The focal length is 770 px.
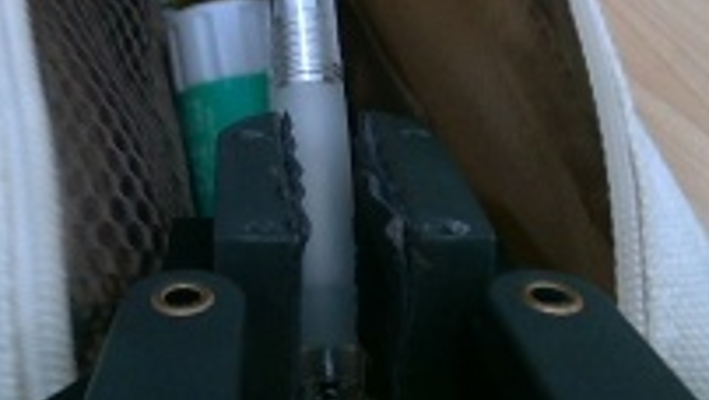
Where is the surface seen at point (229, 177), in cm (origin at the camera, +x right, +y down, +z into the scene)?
(-1.4, -0.3, 8.5)

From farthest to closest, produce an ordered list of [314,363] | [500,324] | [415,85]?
[415,85] > [314,363] > [500,324]

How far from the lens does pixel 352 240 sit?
0.093 m

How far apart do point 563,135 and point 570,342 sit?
4.0 cm

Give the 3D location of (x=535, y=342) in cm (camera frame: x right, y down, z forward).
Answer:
(1.5, 1.2, 6.8)

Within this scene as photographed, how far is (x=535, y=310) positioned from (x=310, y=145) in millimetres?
37

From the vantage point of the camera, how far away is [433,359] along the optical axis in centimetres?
8.1

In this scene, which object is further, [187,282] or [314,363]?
[314,363]

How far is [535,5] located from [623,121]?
0.020 metres

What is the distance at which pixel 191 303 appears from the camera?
72mm

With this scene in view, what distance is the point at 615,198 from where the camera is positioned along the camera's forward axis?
0.089 meters

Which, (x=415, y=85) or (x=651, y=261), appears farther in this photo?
(x=415, y=85)

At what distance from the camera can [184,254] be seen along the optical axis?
0.082 metres

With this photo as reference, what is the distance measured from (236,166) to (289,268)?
16 millimetres

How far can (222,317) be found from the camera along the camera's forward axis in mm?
67

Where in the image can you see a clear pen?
(300, 43)

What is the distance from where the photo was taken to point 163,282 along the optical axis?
0.071 metres

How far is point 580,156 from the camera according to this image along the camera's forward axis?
0.324ft
